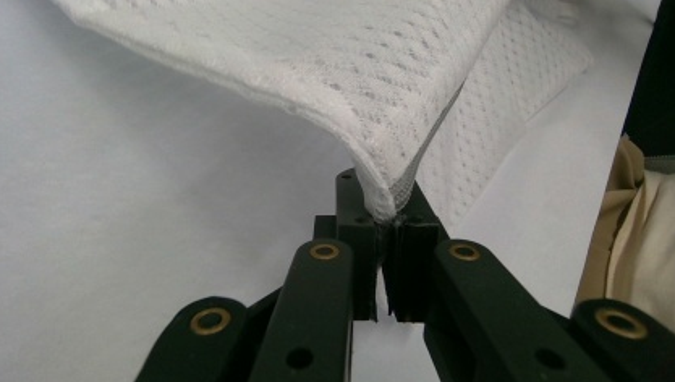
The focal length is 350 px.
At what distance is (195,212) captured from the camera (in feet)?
0.387

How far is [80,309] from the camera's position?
98 mm

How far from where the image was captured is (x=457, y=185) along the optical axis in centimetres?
16.4

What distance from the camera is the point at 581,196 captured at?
20.7 centimetres

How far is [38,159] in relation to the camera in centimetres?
10.5

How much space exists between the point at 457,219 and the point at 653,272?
15.5cm

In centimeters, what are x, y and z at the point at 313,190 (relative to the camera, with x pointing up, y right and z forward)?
(0.0, -0.9, 13.7)

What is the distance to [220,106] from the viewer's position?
0.133 m

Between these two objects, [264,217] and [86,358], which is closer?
[86,358]

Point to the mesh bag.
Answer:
[358,72]

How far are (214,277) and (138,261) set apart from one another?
0.023 m

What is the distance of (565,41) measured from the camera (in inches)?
9.62

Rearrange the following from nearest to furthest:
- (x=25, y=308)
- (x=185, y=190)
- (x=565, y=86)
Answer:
(x=25, y=308)
(x=185, y=190)
(x=565, y=86)

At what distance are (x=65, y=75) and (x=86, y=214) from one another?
4.8 cm

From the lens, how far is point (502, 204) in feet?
0.583

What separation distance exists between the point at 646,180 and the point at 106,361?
1.175 feet

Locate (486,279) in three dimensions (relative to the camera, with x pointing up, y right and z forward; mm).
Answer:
(-16, 27, 64)

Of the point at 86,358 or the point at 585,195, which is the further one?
the point at 585,195
